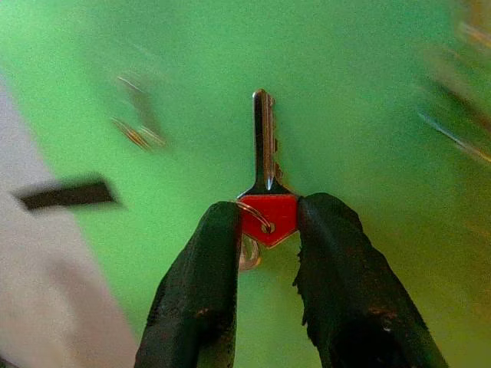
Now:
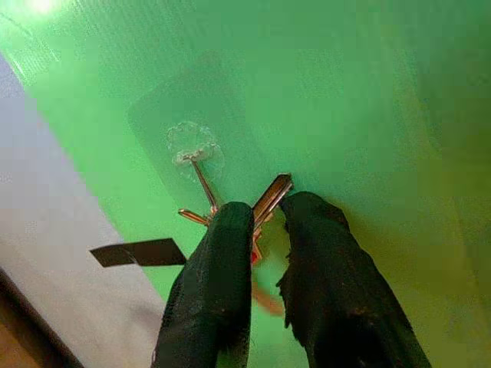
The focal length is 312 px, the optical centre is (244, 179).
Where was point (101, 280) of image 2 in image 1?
[18, 225]
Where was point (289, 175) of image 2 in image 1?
moved
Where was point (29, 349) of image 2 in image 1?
out of view
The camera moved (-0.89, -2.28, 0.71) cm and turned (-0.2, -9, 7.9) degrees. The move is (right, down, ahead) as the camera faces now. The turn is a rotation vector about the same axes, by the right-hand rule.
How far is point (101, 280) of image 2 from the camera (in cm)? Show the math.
Same point in image 1: (18, 225)
Lens distortion: small
Without the rotation = (18, 225) rotated by (0.2, 9, -7.9) degrees = (93, 244)
Shift in y = 244 - 280 = -36 px
Pixels from centre = 244 - 179 = 65 px
Depth = (focal length * move down - pixels from centre * move ahead) / shift = (312 * (-2.28) - 65 * 0.71) / (-36) = (-711.36 - 46.15) / (-36) = -757.51 / (-36) = 21.0 cm
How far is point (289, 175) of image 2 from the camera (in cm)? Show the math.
Same point in image 1: it moved, so can't triangulate
Depth by eye ≈ 10.0 cm
